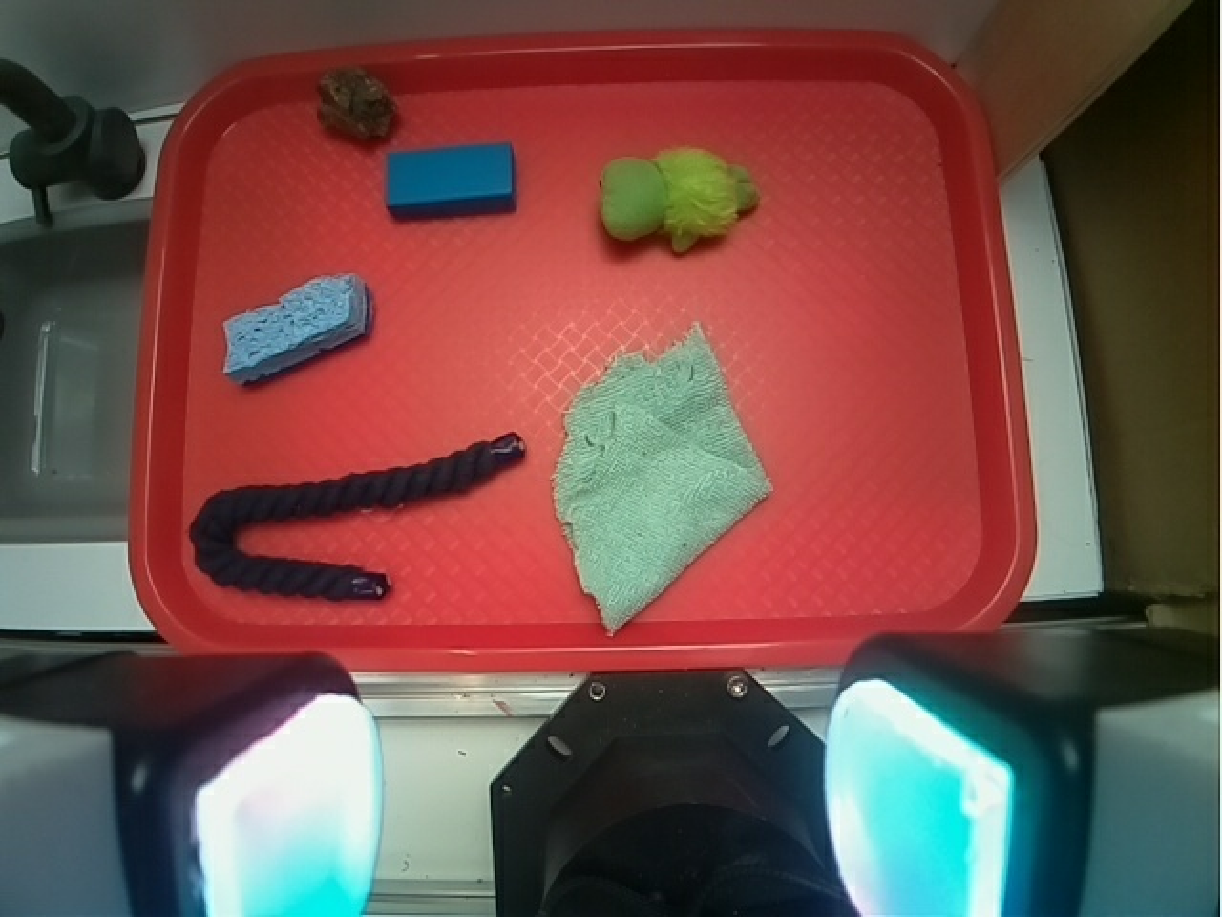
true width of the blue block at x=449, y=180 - 3.1 centimetres
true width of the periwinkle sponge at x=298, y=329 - 3.0 centimetres
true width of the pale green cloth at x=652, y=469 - 9.3 centimetres
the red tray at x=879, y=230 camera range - 29.7 centimetres
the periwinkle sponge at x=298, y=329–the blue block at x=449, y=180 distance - 9.9 centimetres
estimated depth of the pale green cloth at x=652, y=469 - 28.1 centimetres
